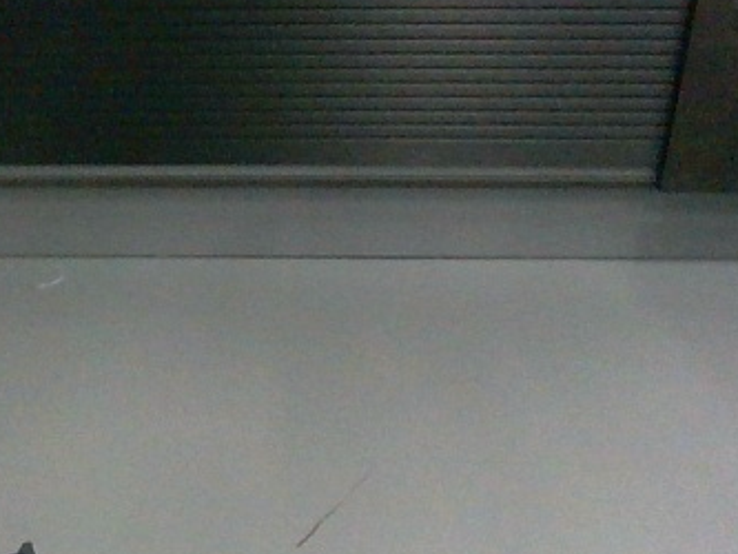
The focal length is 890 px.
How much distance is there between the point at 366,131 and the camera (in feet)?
4.922

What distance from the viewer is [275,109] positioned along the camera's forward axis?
58.44 inches

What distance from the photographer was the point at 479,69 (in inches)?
57.58

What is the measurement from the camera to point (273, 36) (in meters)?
1.439

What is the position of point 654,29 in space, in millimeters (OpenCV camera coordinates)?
(435, -374, 1441)

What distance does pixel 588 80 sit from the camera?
1.470 metres

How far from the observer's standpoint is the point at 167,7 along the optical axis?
142.1cm

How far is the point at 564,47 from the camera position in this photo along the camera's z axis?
57.08 inches

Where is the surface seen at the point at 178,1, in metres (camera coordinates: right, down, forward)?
(-0.296, -0.426, 1.417)

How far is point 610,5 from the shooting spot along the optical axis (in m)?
1.428

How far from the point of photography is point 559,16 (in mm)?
1432

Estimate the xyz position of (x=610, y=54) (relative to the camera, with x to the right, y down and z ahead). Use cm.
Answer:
(37.3, -34.2, 145.6)
